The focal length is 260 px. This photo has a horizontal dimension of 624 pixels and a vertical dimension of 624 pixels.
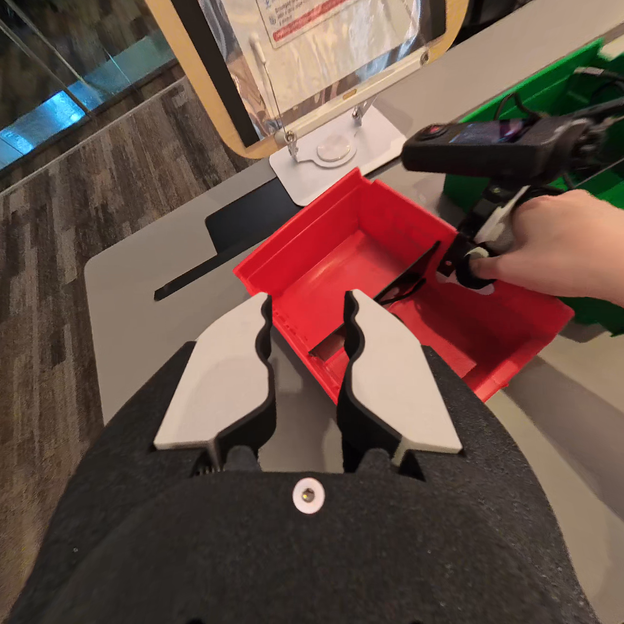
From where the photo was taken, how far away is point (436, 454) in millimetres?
60

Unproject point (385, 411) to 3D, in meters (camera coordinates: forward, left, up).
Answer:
(0.069, -0.019, -0.026)

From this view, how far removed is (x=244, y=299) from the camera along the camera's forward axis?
43.2cm

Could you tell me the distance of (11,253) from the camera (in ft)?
6.063

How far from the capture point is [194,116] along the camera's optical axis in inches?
73.74

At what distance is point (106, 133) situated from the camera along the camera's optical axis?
6.801ft

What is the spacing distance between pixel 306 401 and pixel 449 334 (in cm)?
20.7

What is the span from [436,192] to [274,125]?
266mm

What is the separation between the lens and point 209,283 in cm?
45.8

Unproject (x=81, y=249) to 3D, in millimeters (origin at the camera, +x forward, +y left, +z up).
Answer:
(1682, 1482, 400)

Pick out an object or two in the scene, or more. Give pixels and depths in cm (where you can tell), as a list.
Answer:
- white stand [337, 162]: 47.4 cm
- grey rounded-corner table [141, 297]: 48.0 cm
- glass partition [84, 67]

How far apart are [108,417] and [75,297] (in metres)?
1.593

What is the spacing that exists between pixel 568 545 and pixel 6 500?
6.706ft

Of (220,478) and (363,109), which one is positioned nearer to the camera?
(220,478)

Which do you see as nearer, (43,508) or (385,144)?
(385,144)

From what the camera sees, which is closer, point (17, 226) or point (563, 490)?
point (563, 490)

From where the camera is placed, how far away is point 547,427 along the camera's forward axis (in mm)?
292

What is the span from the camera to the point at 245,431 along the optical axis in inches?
2.64
